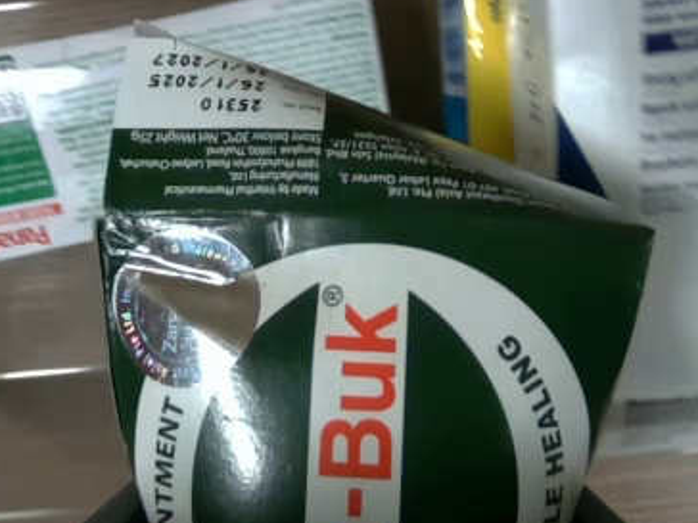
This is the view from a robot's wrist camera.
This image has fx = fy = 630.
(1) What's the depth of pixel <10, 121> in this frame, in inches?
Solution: I'd say 6.0 in.
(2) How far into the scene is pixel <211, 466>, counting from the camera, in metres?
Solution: About 0.069 m.
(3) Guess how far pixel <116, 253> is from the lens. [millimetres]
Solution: About 67 mm.
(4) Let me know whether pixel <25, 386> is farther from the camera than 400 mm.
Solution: nope
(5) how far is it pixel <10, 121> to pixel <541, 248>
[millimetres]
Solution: Looks like 139 mm.
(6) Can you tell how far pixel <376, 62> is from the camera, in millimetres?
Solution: Pixel <376, 62> sits about 149 mm away.
